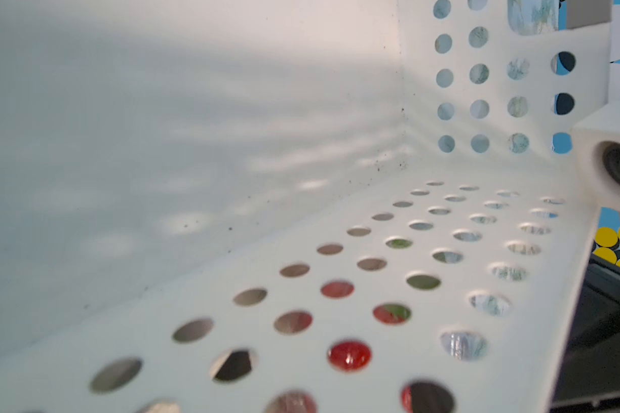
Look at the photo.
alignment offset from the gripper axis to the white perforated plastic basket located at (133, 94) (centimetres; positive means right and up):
(-4.6, 6.7)
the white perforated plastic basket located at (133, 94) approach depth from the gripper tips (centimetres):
1.9
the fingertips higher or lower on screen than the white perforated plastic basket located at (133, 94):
lower
